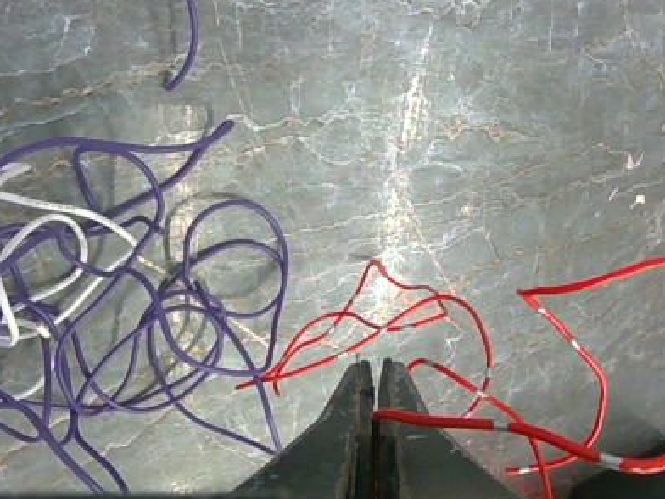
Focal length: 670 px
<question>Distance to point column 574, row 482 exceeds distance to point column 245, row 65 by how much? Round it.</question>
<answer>About 19 cm</answer>
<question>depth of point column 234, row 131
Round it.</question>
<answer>About 22 cm</answer>
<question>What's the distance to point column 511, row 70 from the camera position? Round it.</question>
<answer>About 27 cm</answer>
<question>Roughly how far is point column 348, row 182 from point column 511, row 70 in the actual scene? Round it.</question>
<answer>About 8 cm</answer>
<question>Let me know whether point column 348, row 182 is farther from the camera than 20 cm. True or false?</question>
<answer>True</answer>
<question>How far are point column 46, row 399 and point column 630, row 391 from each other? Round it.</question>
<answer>About 34 cm</answer>
